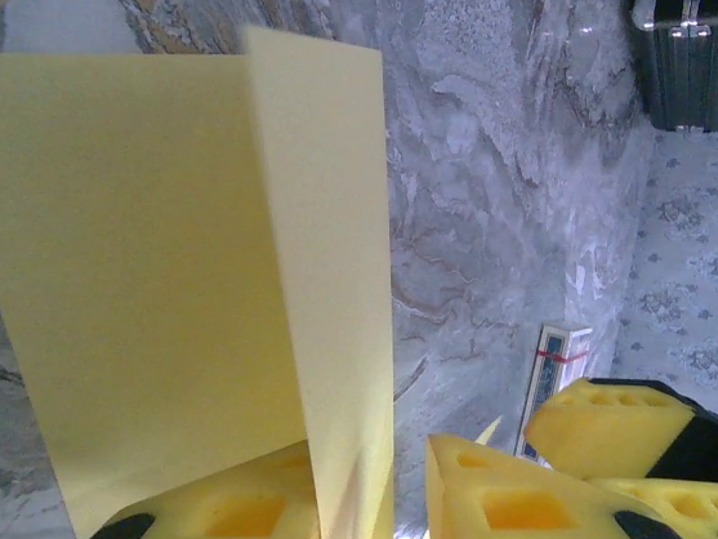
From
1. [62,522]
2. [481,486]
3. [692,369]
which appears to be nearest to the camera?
[481,486]

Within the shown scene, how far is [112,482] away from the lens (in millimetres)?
95

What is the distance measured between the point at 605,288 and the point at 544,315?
179 mm

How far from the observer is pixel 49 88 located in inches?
2.84

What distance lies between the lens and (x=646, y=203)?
1.972 feet

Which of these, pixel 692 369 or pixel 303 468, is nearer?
pixel 303 468

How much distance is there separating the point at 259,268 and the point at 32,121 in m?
0.046

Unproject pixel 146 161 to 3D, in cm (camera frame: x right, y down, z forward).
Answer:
(-3.5, -1.8, 8.4)

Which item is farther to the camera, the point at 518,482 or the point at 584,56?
the point at 584,56

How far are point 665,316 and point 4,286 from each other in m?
0.684

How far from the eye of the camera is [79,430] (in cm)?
8.9

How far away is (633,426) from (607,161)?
248 mm

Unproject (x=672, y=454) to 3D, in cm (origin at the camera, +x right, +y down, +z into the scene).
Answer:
(12.1, 7.1, 18.9)

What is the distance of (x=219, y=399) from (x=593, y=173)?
323 mm

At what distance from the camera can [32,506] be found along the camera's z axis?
0.286 ft

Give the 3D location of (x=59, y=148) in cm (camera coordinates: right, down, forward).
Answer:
(-4.4, -1.8, 7.5)

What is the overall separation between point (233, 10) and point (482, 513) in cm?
9.8

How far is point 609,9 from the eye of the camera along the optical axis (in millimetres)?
304

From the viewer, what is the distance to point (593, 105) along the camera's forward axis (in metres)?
0.315

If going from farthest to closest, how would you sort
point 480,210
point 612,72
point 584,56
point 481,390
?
point 612,72 > point 584,56 > point 481,390 > point 480,210

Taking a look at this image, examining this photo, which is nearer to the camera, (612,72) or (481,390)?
(481,390)

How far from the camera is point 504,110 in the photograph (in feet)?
0.687

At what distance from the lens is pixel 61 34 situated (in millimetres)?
77
